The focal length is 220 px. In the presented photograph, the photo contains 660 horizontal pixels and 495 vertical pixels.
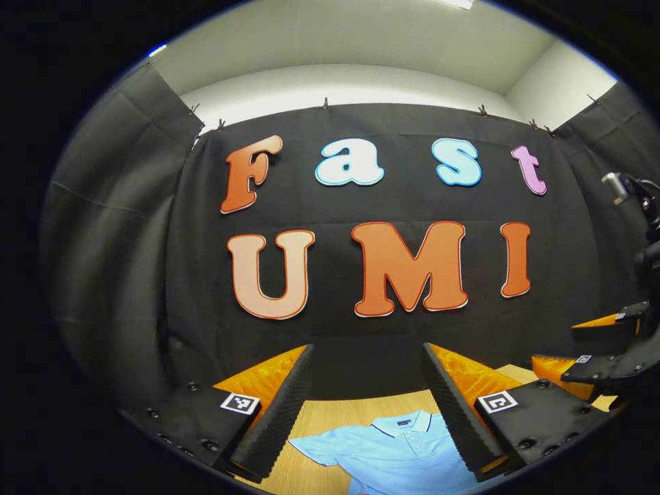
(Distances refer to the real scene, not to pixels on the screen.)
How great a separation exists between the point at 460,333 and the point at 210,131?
1.573m

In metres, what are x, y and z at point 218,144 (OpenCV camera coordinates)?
(-0.573, -0.567, 0.869)

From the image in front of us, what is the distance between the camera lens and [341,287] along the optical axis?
0.673 meters

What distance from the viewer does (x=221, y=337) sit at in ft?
2.301

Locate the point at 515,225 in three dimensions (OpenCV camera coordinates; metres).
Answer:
(0.701, -0.106, 0.615)

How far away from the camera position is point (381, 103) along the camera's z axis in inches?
30.10

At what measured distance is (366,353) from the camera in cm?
63.9

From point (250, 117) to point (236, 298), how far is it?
101.5 cm

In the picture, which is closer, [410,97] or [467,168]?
[467,168]

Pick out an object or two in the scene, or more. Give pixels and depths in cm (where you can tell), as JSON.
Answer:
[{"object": "light blue polo shirt", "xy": [394, 447]}, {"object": "wooden table", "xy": [325, 416], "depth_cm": 50.5}]

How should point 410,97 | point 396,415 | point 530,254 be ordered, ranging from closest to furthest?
1. point 396,415
2. point 530,254
3. point 410,97

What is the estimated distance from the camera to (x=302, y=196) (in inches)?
28.93

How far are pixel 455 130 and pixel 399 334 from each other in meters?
0.966

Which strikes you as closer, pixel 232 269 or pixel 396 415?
pixel 396 415

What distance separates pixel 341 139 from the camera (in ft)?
2.491

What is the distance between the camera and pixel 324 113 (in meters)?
0.798

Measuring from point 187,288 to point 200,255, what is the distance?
158mm

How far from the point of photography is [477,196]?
0.663 meters
